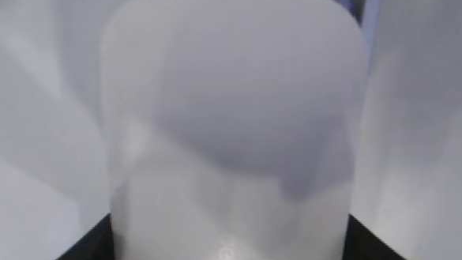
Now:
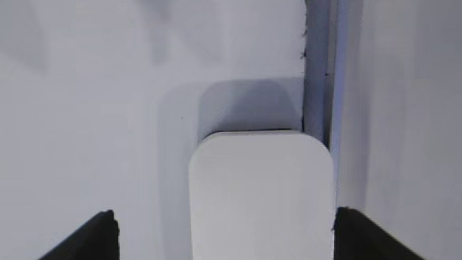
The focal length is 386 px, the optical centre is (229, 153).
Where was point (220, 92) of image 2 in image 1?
out of view
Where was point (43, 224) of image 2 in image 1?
out of view
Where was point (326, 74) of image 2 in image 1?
out of view
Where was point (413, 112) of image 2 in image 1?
out of view
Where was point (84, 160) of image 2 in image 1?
out of view
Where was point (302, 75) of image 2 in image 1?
out of view
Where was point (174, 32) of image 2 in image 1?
out of view
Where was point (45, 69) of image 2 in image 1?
out of view
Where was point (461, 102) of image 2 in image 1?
out of view
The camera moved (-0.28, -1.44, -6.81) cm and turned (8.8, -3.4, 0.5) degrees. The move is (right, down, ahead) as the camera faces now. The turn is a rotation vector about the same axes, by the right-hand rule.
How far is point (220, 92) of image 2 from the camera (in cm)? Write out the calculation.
Match in image 1: out of view, so can't triangulate
Depth ≈ 18.7 cm
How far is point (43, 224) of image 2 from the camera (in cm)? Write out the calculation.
Match in image 1: out of view, so can't triangulate
Depth ≈ 20.2 cm
